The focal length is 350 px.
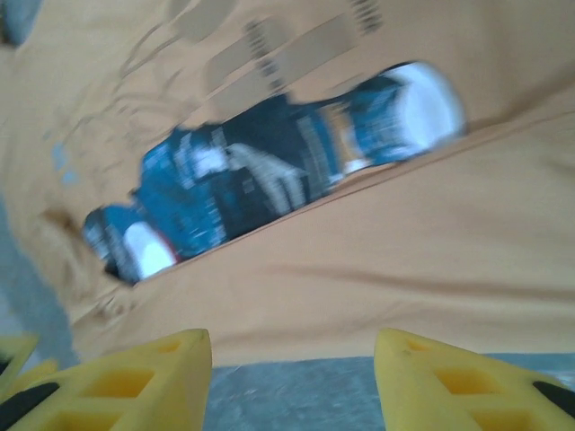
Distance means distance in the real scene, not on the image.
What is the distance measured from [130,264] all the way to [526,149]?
0.333m

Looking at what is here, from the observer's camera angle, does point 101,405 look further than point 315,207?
No

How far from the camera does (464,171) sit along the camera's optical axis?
0.162 metres

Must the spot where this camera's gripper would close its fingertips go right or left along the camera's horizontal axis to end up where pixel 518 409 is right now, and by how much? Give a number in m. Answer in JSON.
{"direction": "right", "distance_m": 0.037}

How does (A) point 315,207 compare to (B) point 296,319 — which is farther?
(B) point 296,319

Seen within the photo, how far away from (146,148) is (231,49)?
4.49 inches

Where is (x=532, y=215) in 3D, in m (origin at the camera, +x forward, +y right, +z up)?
(0.153, 0.106, -0.001)

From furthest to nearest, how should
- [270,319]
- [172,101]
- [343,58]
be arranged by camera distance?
[270,319]
[172,101]
[343,58]

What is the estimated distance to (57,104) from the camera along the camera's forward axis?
320 mm

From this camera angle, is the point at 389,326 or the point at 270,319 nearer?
the point at 389,326

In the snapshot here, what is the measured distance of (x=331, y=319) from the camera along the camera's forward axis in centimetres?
23.3

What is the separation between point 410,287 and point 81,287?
39.9 cm

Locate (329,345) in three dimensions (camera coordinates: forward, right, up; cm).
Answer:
(24.1, 2.6, -9.2)

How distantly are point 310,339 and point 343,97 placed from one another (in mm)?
166

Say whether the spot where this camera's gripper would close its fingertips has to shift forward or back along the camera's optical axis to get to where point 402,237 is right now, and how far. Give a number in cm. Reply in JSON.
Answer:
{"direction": "forward", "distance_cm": 9.5}

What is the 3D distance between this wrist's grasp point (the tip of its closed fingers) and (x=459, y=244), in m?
0.117

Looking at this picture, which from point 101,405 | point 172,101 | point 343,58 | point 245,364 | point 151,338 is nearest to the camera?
point 101,405

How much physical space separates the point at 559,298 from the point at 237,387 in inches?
10.37

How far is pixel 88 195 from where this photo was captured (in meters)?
0.344

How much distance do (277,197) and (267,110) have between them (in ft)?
0.176

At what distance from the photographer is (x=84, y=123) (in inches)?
12.15

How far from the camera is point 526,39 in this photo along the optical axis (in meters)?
0.135

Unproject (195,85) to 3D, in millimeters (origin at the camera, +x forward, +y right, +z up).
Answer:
(228, -62, 83)

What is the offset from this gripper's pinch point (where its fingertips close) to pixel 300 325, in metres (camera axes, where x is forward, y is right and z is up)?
(0.157, 0.006, -0.045)

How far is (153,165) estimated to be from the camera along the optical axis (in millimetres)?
278

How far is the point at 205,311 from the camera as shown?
0.305 m

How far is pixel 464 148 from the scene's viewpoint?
6.23 inches
